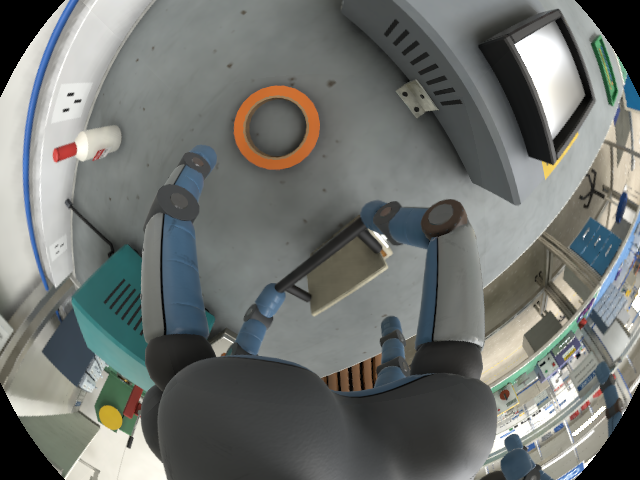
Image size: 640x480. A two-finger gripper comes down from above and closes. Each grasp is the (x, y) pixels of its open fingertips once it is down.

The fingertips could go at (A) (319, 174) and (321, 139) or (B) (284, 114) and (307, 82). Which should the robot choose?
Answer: B

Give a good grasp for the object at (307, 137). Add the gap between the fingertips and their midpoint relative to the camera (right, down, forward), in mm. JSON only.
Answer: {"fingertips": [[278, 112], [283, 77]], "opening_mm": 37, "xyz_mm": [-37, -139, 167]}

